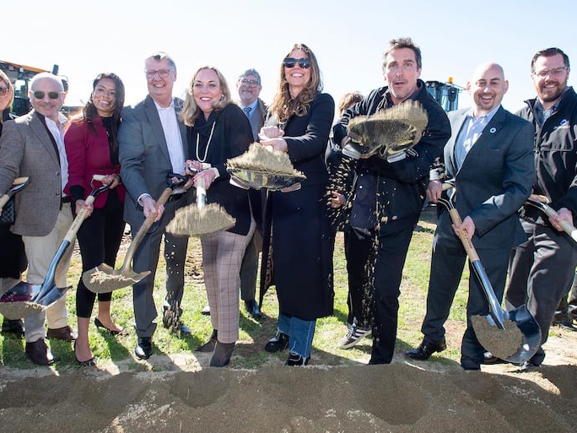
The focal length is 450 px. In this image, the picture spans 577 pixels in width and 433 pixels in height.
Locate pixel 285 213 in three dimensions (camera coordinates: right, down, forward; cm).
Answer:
(-2, -2, 286)

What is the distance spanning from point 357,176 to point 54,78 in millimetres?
2136

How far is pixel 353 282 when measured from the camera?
10.8 ft

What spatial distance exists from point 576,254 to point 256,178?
2124 millimetres

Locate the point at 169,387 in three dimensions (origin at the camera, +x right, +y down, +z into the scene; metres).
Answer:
(-0.63, 0.92, 2.43)

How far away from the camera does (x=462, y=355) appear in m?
2.91

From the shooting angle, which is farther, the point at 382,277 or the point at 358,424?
the point at 382,277

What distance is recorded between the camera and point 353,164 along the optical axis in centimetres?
299

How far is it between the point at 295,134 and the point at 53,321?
7.60ft

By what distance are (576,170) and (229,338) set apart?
2.44m

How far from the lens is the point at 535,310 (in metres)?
2.97

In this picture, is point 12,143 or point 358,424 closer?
point 358,424

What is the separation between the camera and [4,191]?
2.86m

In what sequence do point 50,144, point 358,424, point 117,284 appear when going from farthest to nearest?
point 50,144 > point 117,284 > point 358,424

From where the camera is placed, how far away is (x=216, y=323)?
3268 millimetres

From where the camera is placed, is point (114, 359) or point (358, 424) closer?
point (358, 424)

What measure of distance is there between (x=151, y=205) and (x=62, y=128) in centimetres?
121

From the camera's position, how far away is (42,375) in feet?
9.61

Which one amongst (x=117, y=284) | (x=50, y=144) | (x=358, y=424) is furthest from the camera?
(x=50, y=144)

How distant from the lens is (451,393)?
240 centimetres

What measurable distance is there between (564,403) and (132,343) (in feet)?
9.23

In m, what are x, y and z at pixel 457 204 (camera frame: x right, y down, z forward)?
(1.06, -0.07, 2.85)

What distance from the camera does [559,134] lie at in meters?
2.91
